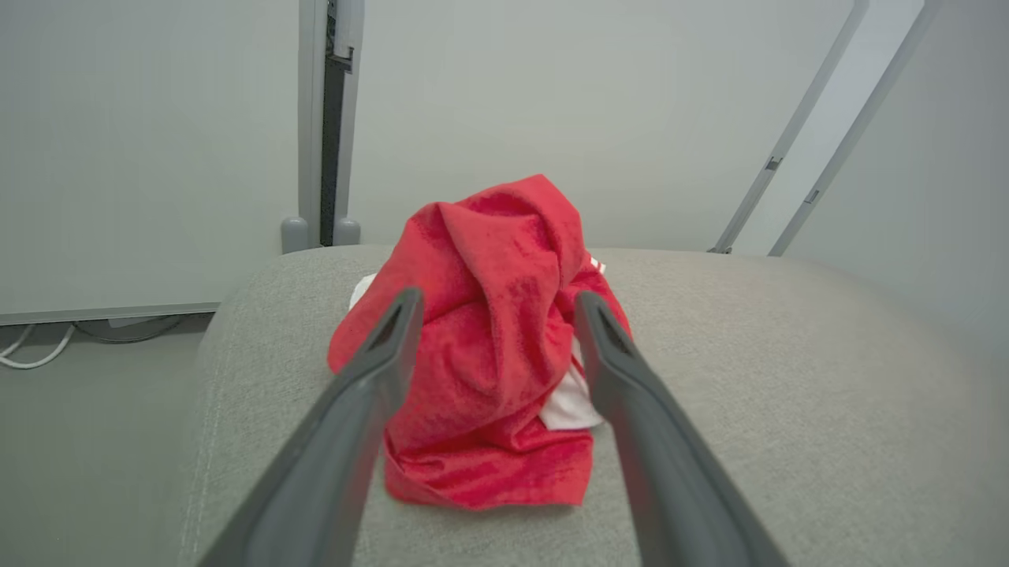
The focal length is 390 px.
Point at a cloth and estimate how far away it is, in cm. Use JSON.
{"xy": [495, 261], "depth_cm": 15.9}
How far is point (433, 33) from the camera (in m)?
0.532
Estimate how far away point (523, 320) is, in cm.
15.8
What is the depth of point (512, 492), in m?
0.177
